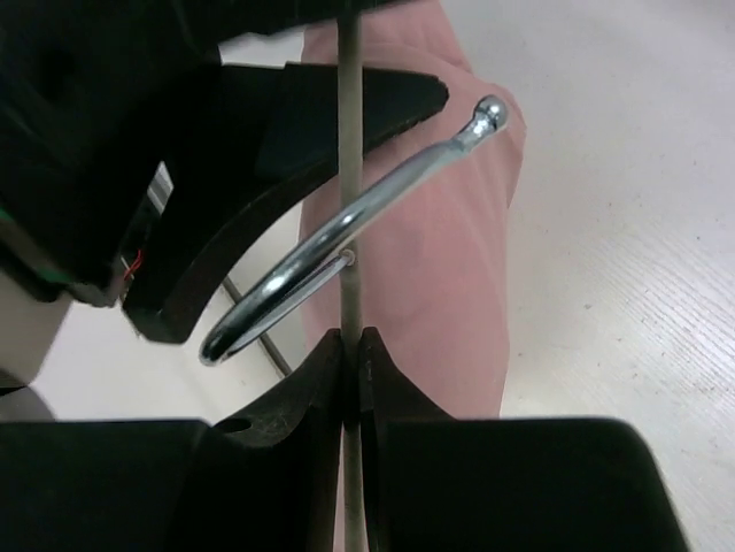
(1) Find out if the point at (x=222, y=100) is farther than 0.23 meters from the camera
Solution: no
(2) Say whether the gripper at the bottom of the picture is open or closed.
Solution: The gripper's jaws are closed, pinching a thin rod between them.
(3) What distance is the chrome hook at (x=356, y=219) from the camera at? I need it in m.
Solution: 0.114 meters
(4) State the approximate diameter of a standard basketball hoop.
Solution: About 18 inches (46 cm)
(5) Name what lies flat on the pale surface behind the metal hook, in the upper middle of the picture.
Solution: It looks like a piece of pink fabric.
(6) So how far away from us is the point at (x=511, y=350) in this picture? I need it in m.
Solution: 0.368 meters
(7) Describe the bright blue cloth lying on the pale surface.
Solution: The cloth on the pale surface is pink, not bright blue.
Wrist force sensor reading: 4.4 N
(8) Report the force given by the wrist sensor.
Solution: The wrist sensor reads 4.4 N.
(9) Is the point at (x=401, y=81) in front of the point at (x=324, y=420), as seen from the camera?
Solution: no
